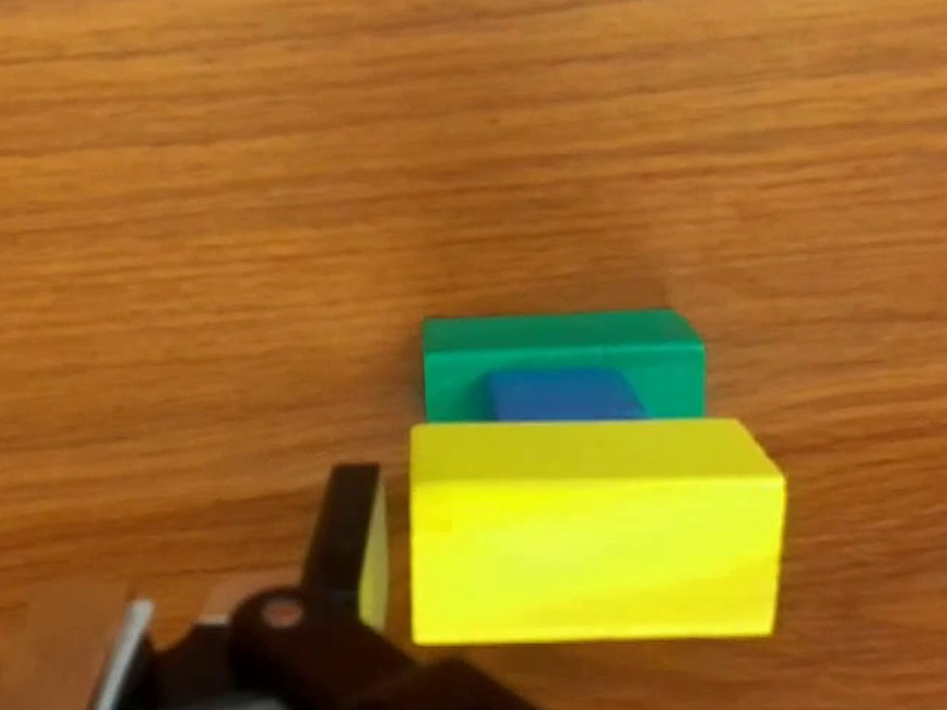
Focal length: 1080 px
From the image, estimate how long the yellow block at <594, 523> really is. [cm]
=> 6.0 centimeters
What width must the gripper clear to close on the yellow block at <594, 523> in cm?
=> 3.7 centimeters
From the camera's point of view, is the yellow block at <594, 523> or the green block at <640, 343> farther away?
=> the green block
